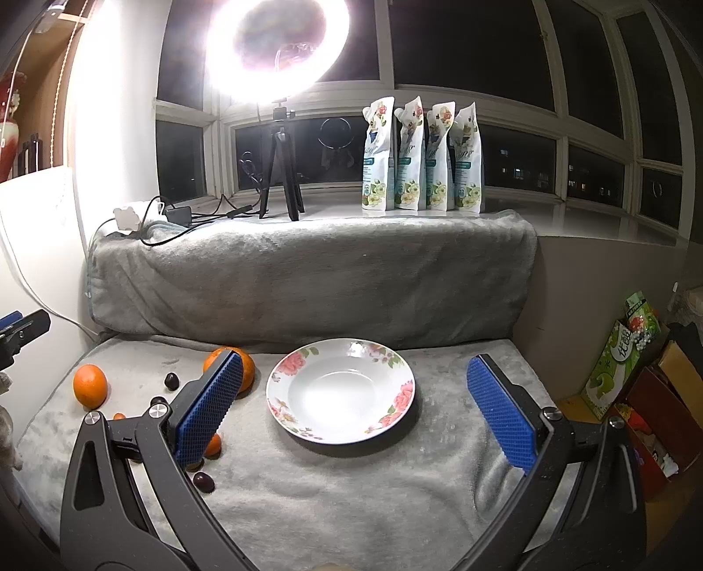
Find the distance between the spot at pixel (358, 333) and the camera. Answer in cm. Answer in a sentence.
The range from the camera to the spot at pixel (358, 333) is 39.9 centimeters.

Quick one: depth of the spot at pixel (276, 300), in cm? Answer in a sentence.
From the viewpoint of this photo, the spot at pixel (276, 300) is 36.5 centimeters away.

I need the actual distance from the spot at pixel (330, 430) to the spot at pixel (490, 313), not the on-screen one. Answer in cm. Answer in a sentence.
distance from the spot at pixel (330, 430) to the spot at pixel (490, 313) is roughly 28.8 centimeters

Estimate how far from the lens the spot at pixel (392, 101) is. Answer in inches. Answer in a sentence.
The estimated depth of the spot at pixel (392, 101) from the camera is 16.1 inches.

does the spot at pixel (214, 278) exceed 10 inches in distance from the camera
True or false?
True

